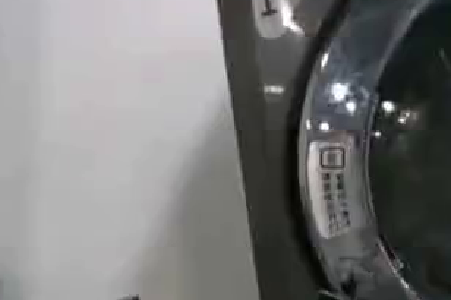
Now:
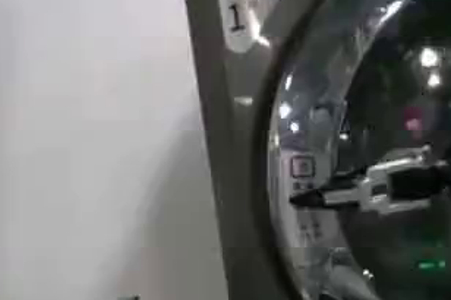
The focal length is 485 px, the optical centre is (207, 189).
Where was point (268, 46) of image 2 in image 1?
[301, 30]
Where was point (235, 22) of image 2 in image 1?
[266, 6]
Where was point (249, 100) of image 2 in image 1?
[280, 89]
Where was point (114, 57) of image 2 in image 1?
[142, 46]
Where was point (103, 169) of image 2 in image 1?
[131, 159]
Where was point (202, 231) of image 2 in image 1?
[231, 222]
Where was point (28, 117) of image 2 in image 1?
[57, 108]
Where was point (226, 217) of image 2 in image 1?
[256, 210]
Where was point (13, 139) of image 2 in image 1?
[43, 130]
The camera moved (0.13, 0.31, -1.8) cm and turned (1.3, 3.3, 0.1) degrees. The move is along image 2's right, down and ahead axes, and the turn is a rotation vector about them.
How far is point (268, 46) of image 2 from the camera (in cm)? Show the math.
Match in image 1: (301, 30)
Lens distortion: small
Without the rotation = (301, 30) rotated by (-1.3, -3.3, -0.1) degrees = (271, 43)
Parallax in x = 271 - 268 = 3 px, too small to triangulate
Depth ~ 55.6 cm
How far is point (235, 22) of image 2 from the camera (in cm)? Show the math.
Match in image 1: (266, 6)
Lens distortion: small
Without the rotation = (266, 6) rotated by (-1.3, -3.3, -0.1) degrees = (237, 19)
Parallax in y = 19 - 22 = -3 px, too small to triangulate
Depth ~ 56.5 cm
